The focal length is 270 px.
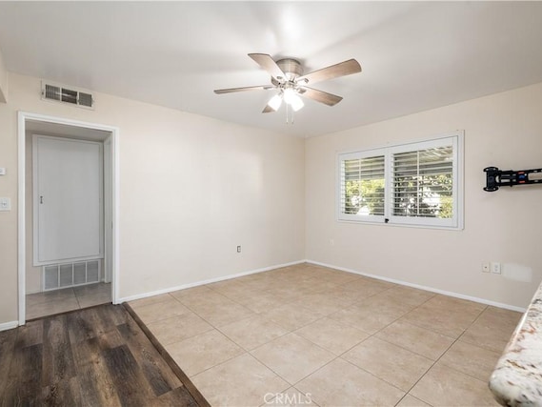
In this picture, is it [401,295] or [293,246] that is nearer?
[401,295]

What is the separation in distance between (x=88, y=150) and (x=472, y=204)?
535cm

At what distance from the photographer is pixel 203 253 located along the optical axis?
4079mm

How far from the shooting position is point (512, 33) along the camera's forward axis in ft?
6.97

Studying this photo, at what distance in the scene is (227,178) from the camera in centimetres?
434

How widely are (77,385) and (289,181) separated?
4130 mm

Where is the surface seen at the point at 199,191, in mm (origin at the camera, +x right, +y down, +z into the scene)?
(-1057, -184, 4027)

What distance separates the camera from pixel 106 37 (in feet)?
7.01

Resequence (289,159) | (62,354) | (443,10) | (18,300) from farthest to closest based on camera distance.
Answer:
(289,159) > (18,300) > (62,354) > (443,10)

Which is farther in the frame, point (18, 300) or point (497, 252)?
point (497, 252)

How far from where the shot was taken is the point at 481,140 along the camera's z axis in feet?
11.1

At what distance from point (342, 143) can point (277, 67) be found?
2975mm

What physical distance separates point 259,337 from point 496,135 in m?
3.51

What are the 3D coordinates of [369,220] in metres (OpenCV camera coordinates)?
(1.59, 0.28, 4.50)

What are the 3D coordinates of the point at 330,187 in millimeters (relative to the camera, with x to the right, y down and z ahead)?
(1085, -301, 5081)

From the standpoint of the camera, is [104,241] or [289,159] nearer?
[104,241]

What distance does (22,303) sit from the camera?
8.94 ft

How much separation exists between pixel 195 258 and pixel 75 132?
236cm

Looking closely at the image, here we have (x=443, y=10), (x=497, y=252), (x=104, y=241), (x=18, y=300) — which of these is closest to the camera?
(x=443, y=10)

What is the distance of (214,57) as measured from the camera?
2.41 metres

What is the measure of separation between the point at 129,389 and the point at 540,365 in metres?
2.23

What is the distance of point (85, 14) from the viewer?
1.89m

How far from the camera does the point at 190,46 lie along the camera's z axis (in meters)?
2.25
